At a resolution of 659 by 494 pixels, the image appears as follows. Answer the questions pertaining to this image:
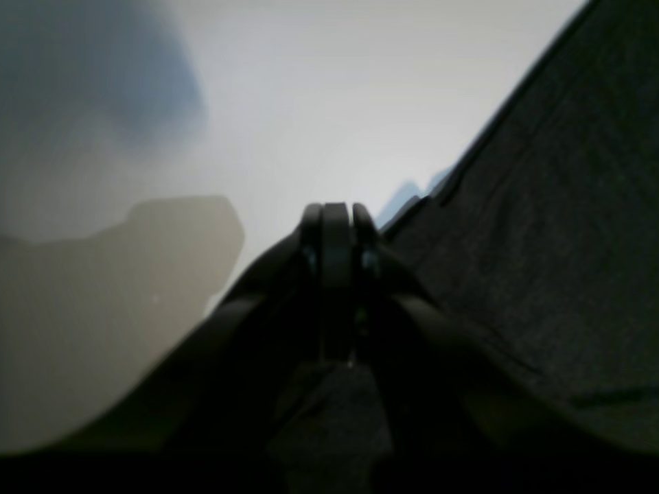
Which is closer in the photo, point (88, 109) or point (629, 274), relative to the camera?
point (88, 109)

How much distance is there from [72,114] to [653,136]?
0.32 metres

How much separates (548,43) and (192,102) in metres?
0.19

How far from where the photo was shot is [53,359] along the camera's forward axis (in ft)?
0.50

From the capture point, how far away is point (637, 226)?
23.2 cm

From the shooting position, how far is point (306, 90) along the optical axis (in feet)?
0.57

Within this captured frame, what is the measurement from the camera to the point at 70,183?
0.15 m

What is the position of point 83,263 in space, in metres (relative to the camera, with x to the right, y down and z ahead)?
(-0.102, 0.007, 0.154)

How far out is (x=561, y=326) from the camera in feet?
0.73

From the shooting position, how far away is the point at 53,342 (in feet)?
0.50

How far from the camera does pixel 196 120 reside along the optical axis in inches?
6.42

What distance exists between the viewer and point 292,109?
0.17m

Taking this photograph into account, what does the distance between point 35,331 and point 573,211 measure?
0.909 ft

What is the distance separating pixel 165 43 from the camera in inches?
6.26

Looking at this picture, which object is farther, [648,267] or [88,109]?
[648,267]

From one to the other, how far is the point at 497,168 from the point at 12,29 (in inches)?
8.92

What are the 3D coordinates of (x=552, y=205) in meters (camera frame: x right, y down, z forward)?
(0.128, -0.024, 0.213)

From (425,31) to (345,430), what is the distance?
7.99 inches

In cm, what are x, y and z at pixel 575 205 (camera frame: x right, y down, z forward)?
(14.5, -2.4, 21.8)

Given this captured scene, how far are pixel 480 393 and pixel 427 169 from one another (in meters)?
0.15
